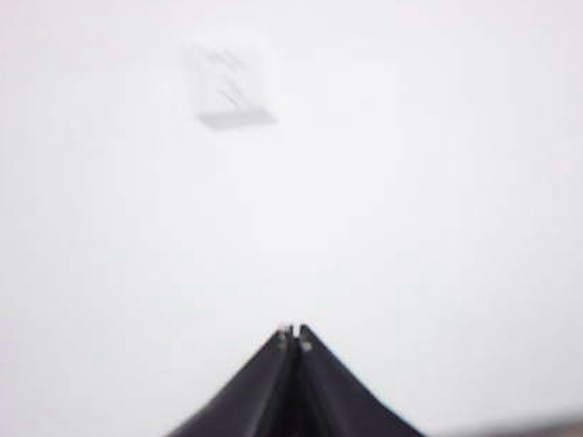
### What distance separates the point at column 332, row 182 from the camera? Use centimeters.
From the viewpoint of this photo, the point at column 332, row 182 is 77.4 cm away.

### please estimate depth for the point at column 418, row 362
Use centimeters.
From where the picture was taken, the point at column 418, row 362 is about 81.5 cm away.

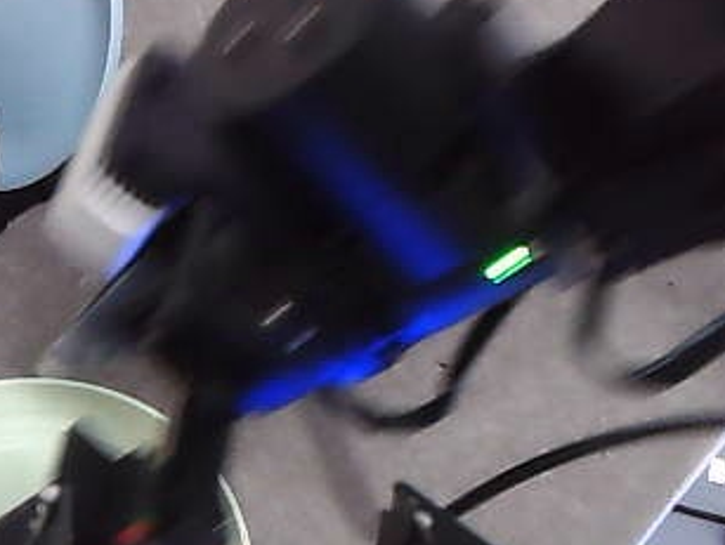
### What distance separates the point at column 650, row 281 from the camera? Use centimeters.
From the viewpoint of this photo, the point at column 650, row 281 is 65.1 cm away.

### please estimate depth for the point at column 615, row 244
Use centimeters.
From where the picture was taken, the point at column 615, row 244 is about 28.8 cm away.

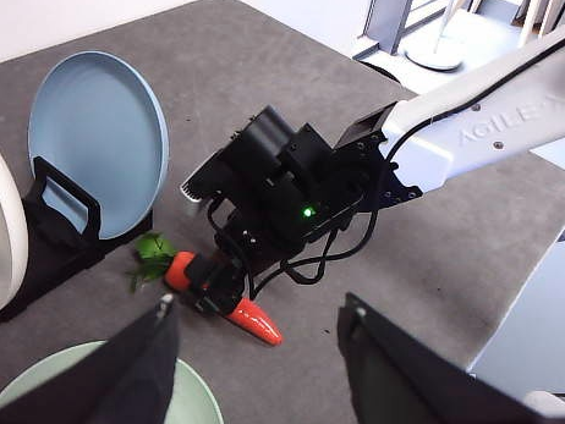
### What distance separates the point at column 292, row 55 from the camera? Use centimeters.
From the viewpoint of this photo, the point at column 292, row 55 is 102.4 cm away.

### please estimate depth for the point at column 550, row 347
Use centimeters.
From where the picture was taken, the point at column 550, row 347 is about 164.9 cm away.

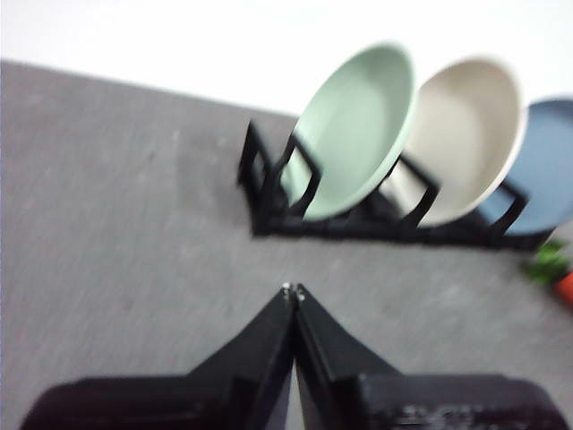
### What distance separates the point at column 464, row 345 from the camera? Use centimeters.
From the viewpoint of this photo, the point at column 464, row 345 is 35.8 cm away.

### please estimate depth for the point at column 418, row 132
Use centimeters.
From where the picture was taken, the point at column 418, row 132 is about 54.7 cm away.

